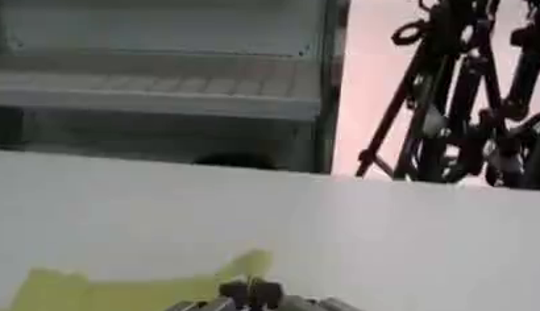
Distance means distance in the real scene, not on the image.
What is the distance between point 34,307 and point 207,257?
0.105 meters

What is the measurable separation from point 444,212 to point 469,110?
0.544 meters

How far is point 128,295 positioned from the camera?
240 mm

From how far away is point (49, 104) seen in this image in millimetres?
884

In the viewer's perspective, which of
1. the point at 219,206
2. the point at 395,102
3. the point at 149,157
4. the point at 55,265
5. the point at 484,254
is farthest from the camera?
the point at 149,157

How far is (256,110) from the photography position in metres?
0.846

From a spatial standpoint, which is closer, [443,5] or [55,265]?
[55,265]

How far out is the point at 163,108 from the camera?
86.7cm

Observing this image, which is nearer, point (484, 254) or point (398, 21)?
point (484, 254)

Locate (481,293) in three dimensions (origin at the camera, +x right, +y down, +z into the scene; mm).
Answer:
(124, 81, 257)

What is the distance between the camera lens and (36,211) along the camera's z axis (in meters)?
0.322

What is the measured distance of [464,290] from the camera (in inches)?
10.18

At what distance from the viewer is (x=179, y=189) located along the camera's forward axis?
1.194 ft

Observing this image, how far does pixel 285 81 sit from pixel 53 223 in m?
0.715

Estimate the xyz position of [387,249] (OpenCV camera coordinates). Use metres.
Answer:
(0.079, 0.064, 0.294)

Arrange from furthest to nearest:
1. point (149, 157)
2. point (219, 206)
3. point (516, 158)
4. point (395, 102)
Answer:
point (149, 157) > point (395, 102) > point (516, 158) > point (219, 206)

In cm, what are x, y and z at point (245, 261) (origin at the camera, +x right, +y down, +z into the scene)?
(-1.6, 6.8, 27.5)

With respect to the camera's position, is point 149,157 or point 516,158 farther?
point 149,157

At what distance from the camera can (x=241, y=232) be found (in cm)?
30.6

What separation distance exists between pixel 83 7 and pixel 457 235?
1146 millimetres

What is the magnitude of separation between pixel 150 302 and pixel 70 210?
132mm

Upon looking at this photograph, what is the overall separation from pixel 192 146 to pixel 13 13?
609 millimetres

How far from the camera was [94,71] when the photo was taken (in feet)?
3.286
